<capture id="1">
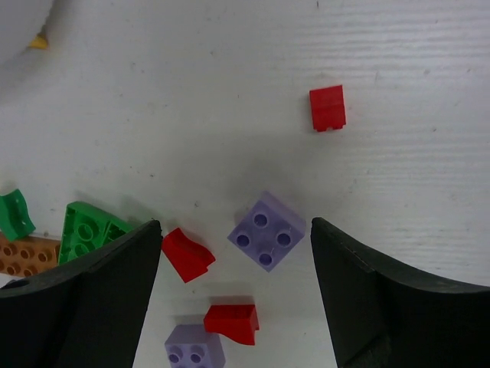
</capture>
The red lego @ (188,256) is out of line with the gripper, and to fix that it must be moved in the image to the right.
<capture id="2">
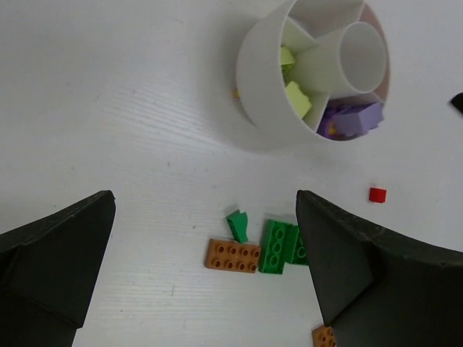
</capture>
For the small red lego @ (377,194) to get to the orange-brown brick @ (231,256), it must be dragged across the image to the left.
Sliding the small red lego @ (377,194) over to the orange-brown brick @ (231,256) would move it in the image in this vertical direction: down.
